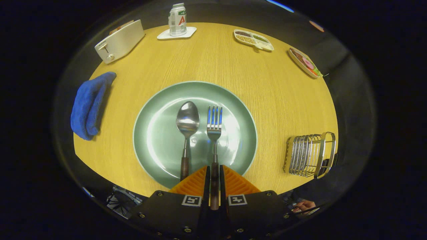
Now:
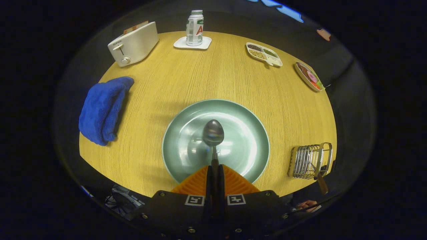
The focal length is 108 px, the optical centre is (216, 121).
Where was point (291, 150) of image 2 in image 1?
[286, 141]
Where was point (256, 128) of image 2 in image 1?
[239, 113]
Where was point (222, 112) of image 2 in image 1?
[199, 96]
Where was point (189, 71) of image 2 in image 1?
[168, 59]
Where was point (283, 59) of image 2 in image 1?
[275, 44]
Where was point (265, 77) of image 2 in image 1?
[253, 60]
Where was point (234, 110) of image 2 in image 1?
[211, 93]
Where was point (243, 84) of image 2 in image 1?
[226, 67]
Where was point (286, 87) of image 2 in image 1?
[278, 71]
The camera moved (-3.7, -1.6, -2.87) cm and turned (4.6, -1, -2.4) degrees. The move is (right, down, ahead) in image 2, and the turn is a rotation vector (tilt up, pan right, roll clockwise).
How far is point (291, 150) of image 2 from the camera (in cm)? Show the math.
In image 1: (286, 141)
Lens distortion: too large to triangulate
Depth by eye ≈ 23.0 cm
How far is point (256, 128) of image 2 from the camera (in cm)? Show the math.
In image 1: (239, 113)
Lens distortion: small
With the camera's turn undone = (239, 113) rotated by (-4.6, 1, 2.4) degrees = (241, 123)
Parallax in x = 241 - 256 = -15 px
Pixels from centre = 241 - 216 = 25 px
Depth = (focal length × move right - pixels from centre × move ahead) / parallax = (108 × (-3.7) - 25 × (-2.87)) / (-15) = (-399.6 - (-71.75)) / (-15) = -327.85 / (-15) = 21.9 cm
